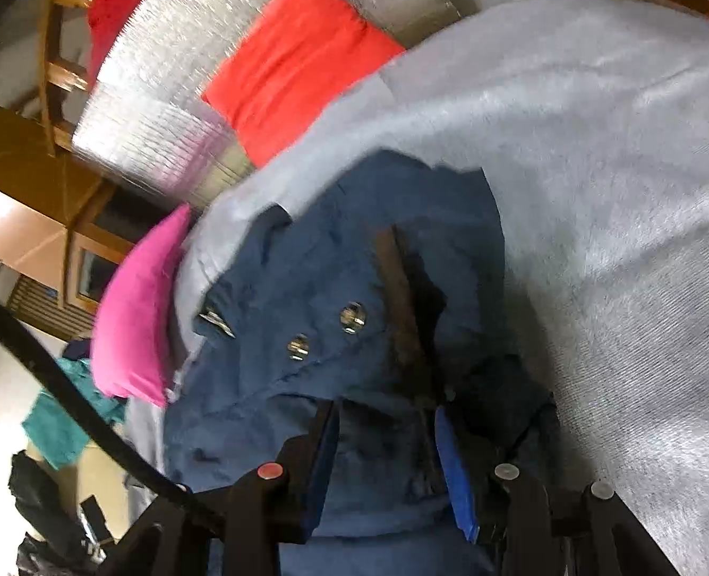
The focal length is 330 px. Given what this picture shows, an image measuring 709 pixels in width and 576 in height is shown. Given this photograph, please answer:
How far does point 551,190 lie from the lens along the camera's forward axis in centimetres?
15.6

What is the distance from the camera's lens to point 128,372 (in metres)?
0.48

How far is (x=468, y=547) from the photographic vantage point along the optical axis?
0.09m

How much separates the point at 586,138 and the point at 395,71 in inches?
14.15

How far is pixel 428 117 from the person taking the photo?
26.0cm

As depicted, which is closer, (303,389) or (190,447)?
(303,389)

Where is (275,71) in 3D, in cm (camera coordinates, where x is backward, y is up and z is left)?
(-56.4, 45.8, 17.4)

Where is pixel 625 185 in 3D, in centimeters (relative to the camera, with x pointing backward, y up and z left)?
(-12.2, 6.0, -14.0)

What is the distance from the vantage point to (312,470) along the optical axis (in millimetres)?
78

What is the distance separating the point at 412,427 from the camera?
0.12m

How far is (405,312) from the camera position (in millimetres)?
134

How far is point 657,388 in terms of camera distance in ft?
0.27

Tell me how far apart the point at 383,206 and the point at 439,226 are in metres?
0.05

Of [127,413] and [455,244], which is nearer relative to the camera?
[455,244]

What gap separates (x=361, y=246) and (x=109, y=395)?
77.4cm

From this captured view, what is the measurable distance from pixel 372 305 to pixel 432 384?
0.163 ft

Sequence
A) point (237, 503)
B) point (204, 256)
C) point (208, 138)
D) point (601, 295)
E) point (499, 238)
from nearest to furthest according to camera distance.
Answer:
point (237, 503) < point (601, 295) < point (499, 238) < point (204, 256) < point (208, 138)

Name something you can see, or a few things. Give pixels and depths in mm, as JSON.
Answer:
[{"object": "brown trim strip", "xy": [398, 289], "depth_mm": 142}]
